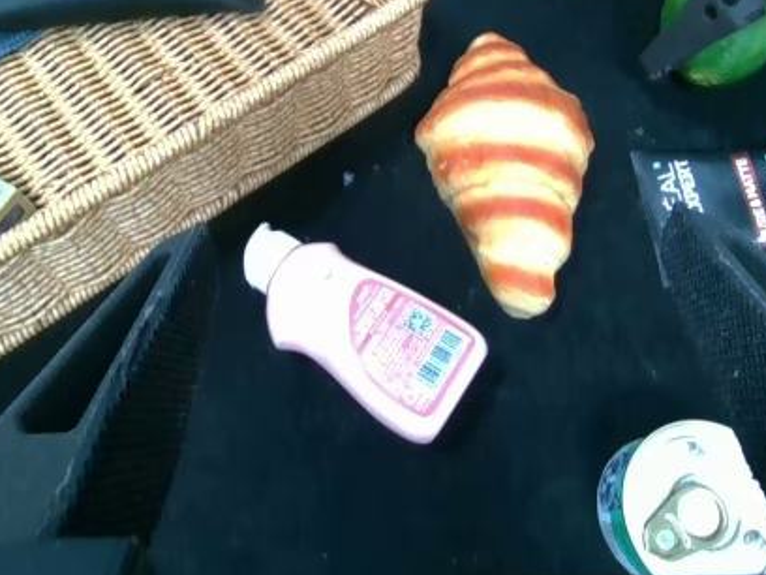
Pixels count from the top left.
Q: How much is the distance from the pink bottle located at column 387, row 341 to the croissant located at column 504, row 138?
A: 105 mm
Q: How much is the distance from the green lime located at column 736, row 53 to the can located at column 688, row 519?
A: 228 mm
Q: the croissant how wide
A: 76 mm
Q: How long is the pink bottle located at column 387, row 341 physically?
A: 110 mm
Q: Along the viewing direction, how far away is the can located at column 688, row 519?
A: 225 mm
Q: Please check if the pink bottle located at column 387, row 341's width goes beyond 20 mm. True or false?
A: True
